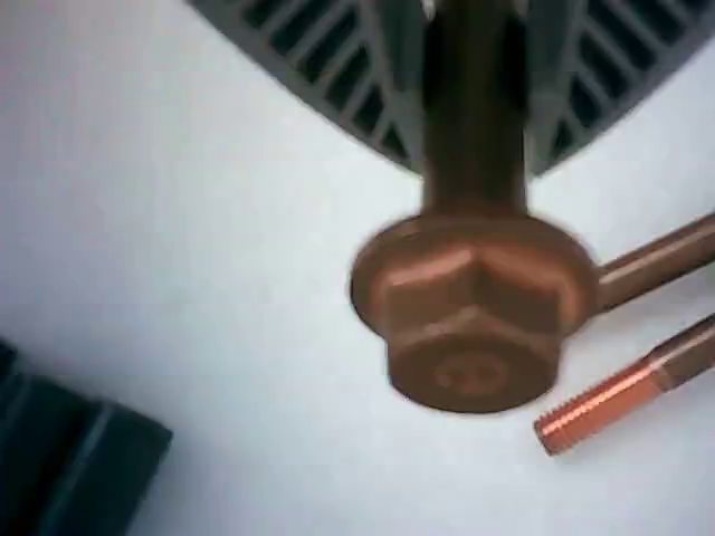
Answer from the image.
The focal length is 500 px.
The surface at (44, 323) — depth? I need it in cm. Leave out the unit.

28.1

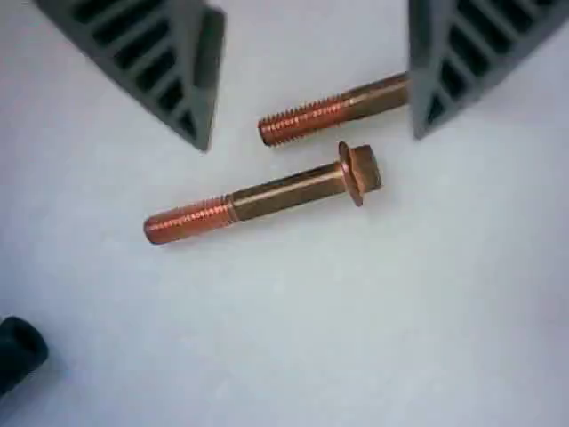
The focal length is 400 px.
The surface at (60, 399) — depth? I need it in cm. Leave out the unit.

29.0

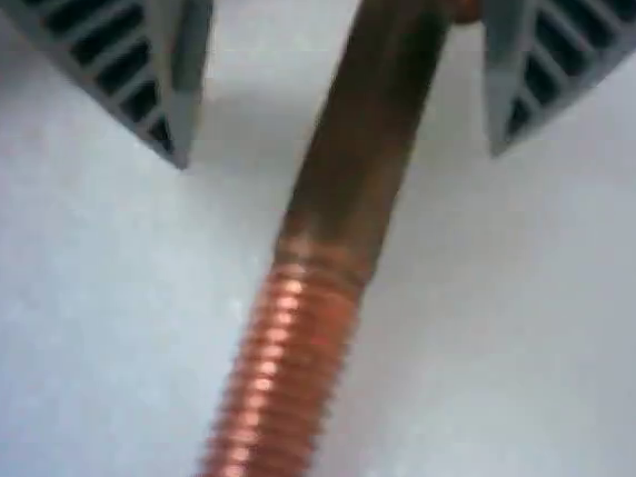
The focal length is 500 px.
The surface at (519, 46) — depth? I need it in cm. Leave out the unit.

8.4

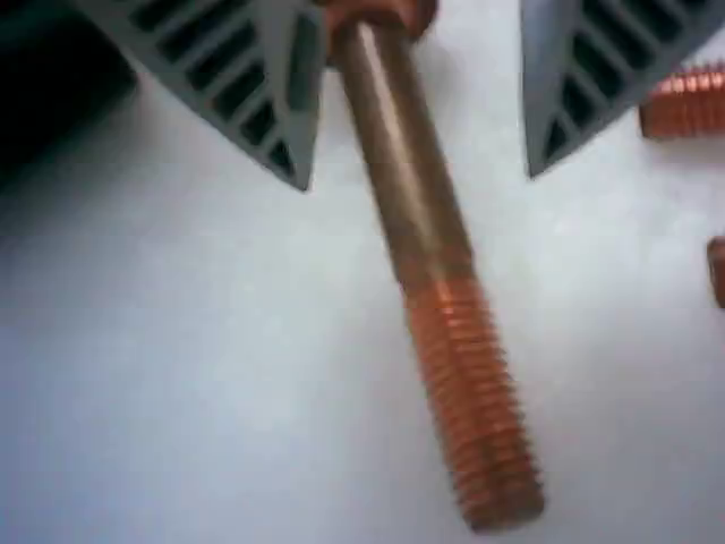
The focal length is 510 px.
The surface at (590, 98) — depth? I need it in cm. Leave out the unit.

8.7

